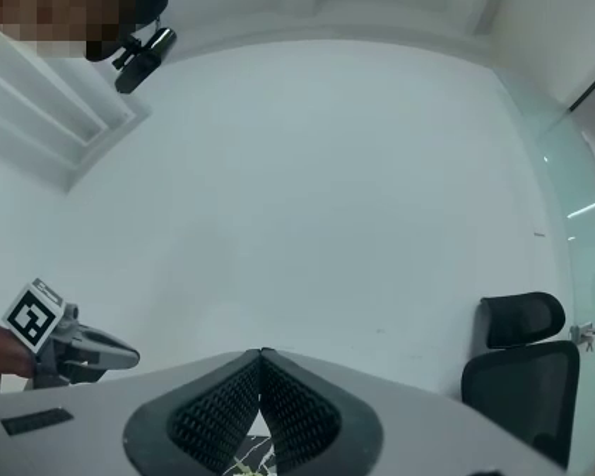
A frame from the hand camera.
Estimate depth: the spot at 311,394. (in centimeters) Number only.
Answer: 7.2
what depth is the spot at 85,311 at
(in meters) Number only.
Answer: 0.605
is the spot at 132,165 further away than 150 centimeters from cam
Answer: no
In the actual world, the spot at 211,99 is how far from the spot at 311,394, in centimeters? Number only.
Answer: 114.5
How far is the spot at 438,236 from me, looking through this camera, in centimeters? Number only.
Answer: 66.9
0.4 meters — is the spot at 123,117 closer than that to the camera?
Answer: no
